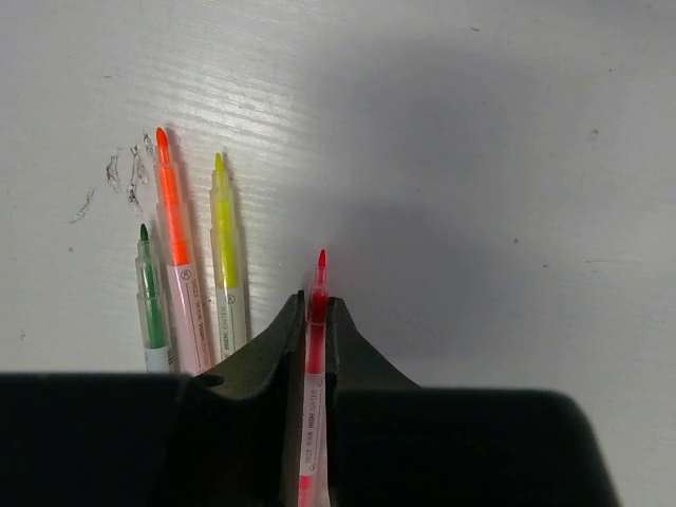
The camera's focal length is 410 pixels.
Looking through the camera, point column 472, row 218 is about 146 millimetres away.
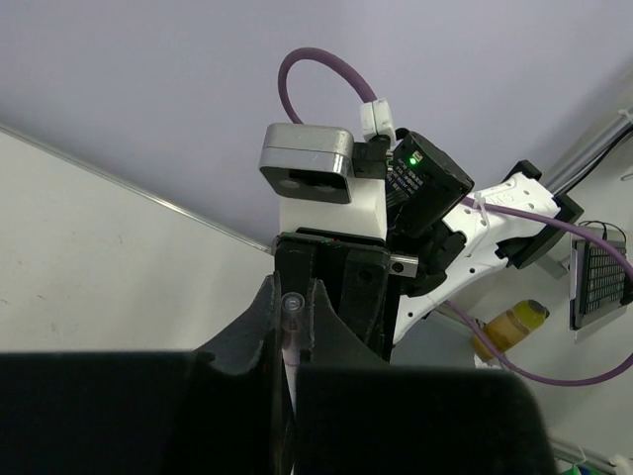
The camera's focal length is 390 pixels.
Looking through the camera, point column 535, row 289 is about 937 millimetres away.
